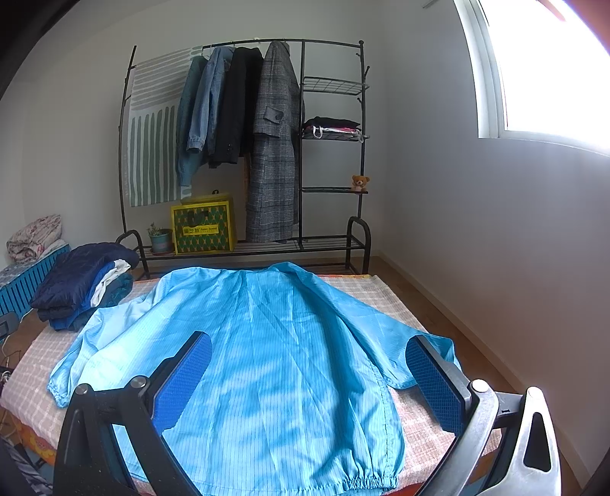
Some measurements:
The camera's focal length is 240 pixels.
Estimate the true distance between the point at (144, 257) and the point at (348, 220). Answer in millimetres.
1336
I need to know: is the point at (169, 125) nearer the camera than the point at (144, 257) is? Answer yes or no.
Yes
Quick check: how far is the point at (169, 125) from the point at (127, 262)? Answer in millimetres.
833
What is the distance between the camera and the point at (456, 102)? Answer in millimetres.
798
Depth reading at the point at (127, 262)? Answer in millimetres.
636
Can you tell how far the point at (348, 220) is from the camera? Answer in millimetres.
1498
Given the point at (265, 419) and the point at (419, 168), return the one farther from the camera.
point at (419, 168)
